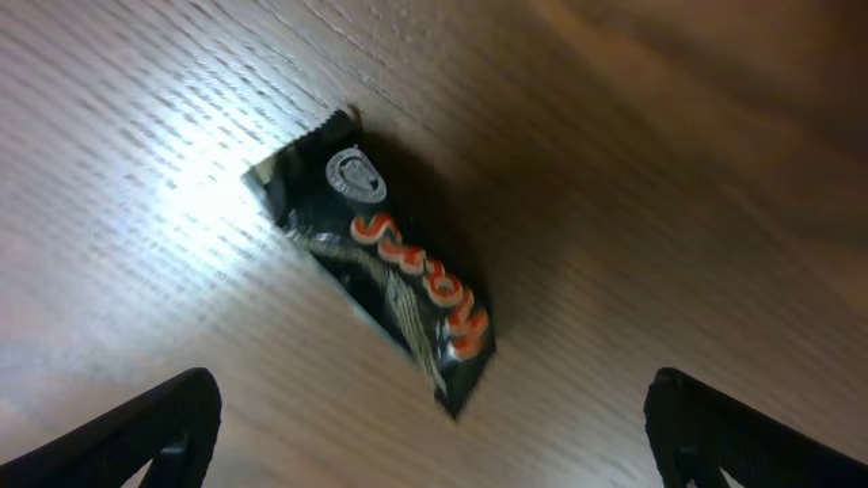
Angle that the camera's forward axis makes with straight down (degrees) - 24°
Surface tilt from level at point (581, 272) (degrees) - 0°
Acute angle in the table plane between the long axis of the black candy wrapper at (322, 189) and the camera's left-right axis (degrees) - 51°
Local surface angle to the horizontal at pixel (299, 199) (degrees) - 32°
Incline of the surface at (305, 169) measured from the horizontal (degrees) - 53°
